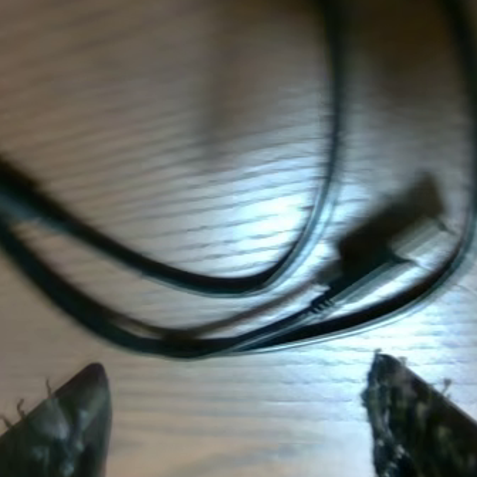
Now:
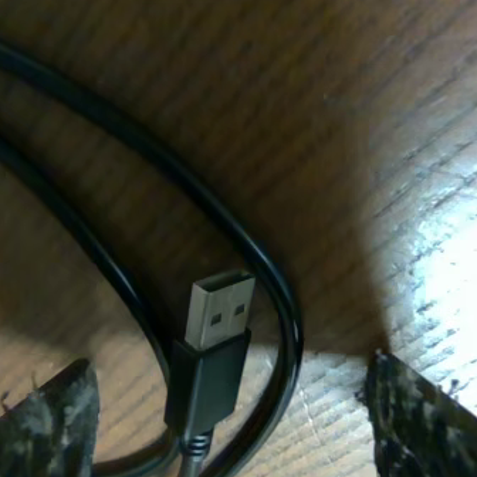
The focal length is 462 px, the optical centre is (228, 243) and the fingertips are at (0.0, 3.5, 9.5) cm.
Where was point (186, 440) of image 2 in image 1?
[328, 301]
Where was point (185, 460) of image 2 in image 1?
[302, 312]
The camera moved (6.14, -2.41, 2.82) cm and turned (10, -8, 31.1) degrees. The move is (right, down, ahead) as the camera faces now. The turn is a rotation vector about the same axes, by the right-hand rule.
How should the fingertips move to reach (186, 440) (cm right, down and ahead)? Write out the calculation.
In image 1: (328, 301)
Lens distortion: small
Without the rotation = (328, 301) rotated by (-10, 8, -31.1) degrees = (438, 303)
Parallax in x = 438 − 186 = 252 px
Pixels from centre = 438 − 228 = 210 px
Depth = (focal length × move right − pixels from centre × move ahead) ÷ parallax = (462 × 6.14 − 210 × 2.82) ÷ 252 = (2836.68 − 592.2) ÷ 252 = 2244.48 ÷ 252 = 8.9 cm
Right of the camera = (x − centre x) × depth ÷ focal length = (186 − 228) × 8.9 ÷ 462 = -0.8 cm
Down from the camera = (y − centre y) × depth ÷ focal length = (440 − 243) × 8.9 ÷ 462 = 3.8 cm
Offset = (right, down, depth) − fingertips = (-0.8, 3.8, 8.9) − (0.0, 3.5, 9.5) = (-0.8, 0.3, -0.6) cm
Would closing now pinch that exact spot? yes
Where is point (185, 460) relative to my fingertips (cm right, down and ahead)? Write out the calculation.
In image 1: (302, 312)
Lens distortion: small
Without the rotation = (302, 312) rotated by (-10, 8, -31.1) degrees = (420, 327)
Parallax in x = 420 − 185 = 235 px
Pixels from centre = 420 − 228 = 192 px
Depth = (focal length × move right − pixels from centre × move ahead) ÷ parallax = (462 × 6.14 − 192 × 2.82) ÷ 235 = (2836.68 − 541.44) ÷ 235 = 2295.24 ÷ 235 = 9.8 cm
Right of the camera = (x − centre x) × depth ÷ focal length = (185 − 228) × 9.8 ÷ 462 = -0.9 cm
Down from the camera = (y − centre y) × depth ÷ focal length = (460 − 243) × 9.8 ÷ 462 = 4.6 cm
Offset = (right, down, depth) − fingertips = (-0.9, 4.6, 9.8) − (0.0, 3.5, 9.5) = (-0.9, 1.1, 0.3) cm
Would closing now pinch that exact spot? maybe
